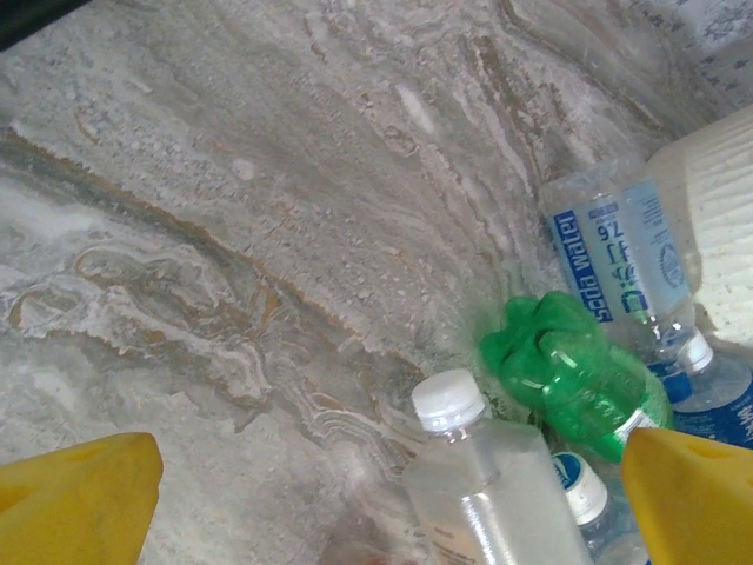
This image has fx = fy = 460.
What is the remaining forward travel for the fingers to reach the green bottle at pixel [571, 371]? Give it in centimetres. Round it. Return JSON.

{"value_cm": 12}

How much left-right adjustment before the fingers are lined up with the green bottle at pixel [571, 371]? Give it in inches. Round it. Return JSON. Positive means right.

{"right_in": 4}

